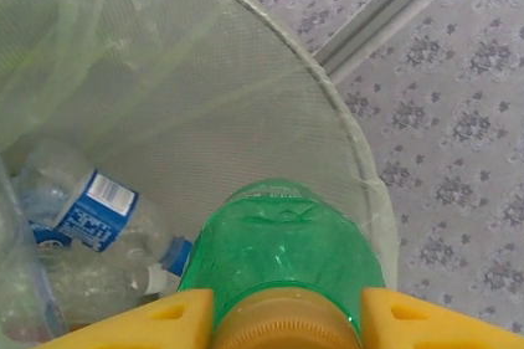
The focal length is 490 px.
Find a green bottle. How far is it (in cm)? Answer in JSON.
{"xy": [276, 237], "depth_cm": 11.9}
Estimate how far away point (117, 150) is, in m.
0.432
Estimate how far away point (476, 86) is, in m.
0.587
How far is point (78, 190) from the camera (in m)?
0.364
